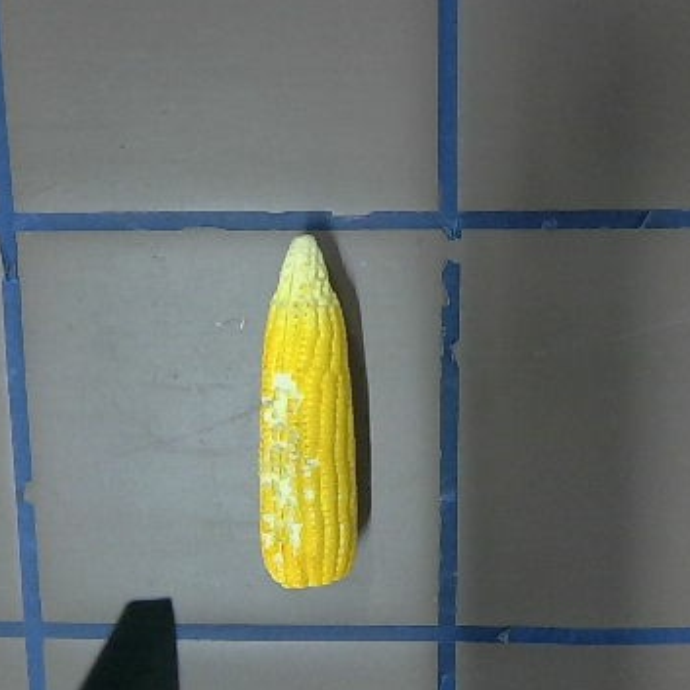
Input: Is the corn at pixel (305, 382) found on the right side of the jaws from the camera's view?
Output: no
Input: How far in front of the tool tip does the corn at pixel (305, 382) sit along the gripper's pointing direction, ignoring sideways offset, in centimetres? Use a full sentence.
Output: In the pointing direction, the distance still to close between the jaws and the corn at pixel (305, 382) is 29.3 cm.
